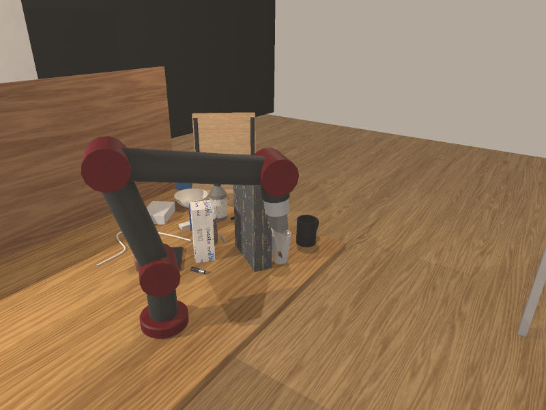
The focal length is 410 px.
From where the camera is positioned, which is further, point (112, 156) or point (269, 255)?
point (269, 255)

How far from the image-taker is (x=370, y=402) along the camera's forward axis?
1.67m

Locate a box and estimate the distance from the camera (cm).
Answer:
(203, 231), 131.4 cm

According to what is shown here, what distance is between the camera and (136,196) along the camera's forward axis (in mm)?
901

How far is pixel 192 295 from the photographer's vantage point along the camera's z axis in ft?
3.93

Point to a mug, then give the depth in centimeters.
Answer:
(306, 230), 143.2 centimeters

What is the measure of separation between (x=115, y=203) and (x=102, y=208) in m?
0.83

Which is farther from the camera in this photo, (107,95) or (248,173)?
(107,95)

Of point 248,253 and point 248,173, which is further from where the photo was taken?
point 248,253

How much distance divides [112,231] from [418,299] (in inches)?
65.67

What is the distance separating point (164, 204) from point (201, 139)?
1.18 m

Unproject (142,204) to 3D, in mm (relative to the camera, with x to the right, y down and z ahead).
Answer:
(-295, -1, 924)

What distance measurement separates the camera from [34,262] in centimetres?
135.0

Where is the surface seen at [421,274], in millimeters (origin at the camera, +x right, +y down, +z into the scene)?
(919, 429, 2518)

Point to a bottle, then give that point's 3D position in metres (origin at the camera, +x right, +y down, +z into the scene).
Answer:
(218, 202), at (-0.214, -0.009, 1.602)

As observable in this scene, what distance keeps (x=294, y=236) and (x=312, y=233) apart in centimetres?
10.7

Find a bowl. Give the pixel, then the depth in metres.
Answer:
(190, 196), 1.819 metres

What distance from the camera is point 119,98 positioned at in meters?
1.58

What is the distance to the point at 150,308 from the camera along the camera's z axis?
103.3cm

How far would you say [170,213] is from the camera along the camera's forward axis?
5.455ft

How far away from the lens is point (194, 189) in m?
1.82
